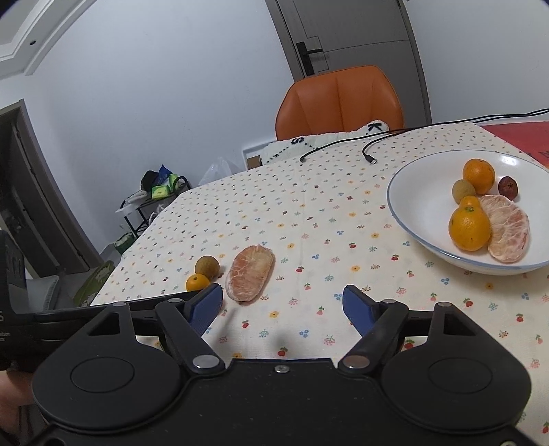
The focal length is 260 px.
1. Could you tell me how far apart the spot at column 414, row 227 and the spot at column 160, row 54 really are in inches?
77.7
2. please estimate depth for the spot at column 160, row 54
Use inches.
54.3
3. Give the range difference of the spot at column 414, row 227 relative to the spot at column 349, row 326. Use inches.
1.2
4. How much distance separates the camera from the bowl at column 411, row 192 in inches?
9.6
5. If I drew a straight line from the spot at column 349, row 326 to the bowl at column 411, row 192, how long would it be in inches?
6.2
6. Is the spot at column 161, row 132 less than 140 inches out from the lens? Write 1 for yes and 0 for no.
1
